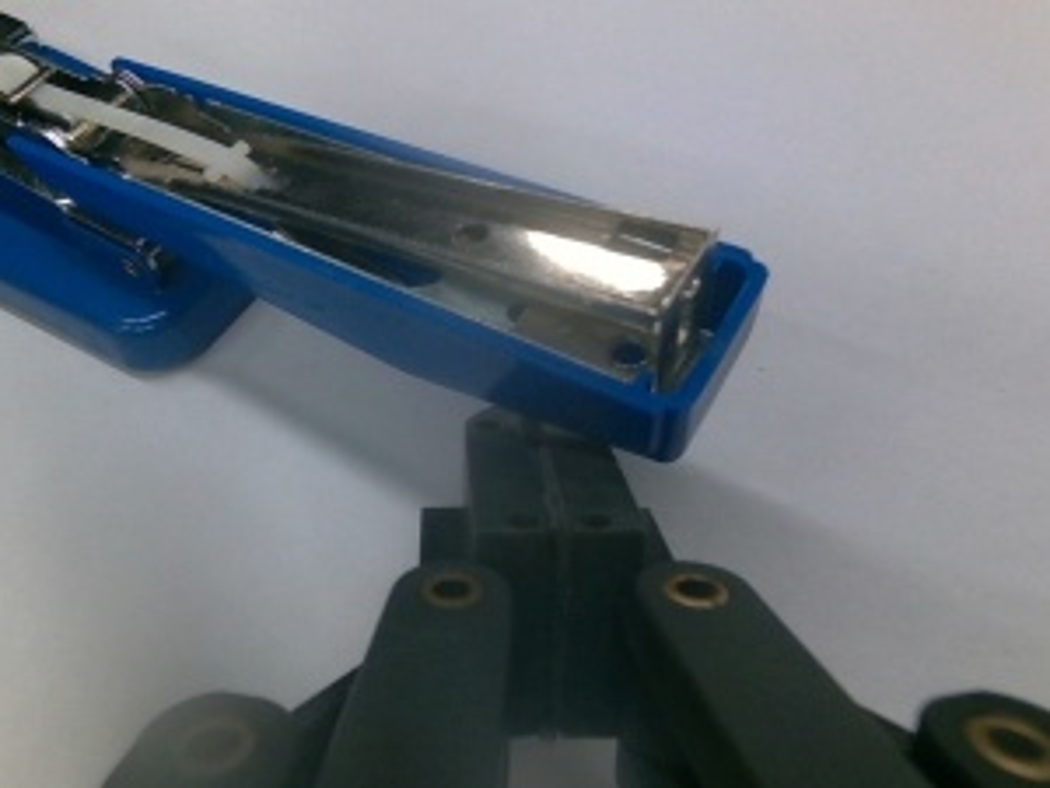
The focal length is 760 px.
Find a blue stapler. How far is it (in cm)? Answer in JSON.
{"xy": [131, 201], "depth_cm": 11.2}
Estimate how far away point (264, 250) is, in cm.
10.1
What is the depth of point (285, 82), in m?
0.173
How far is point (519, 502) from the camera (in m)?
0.078
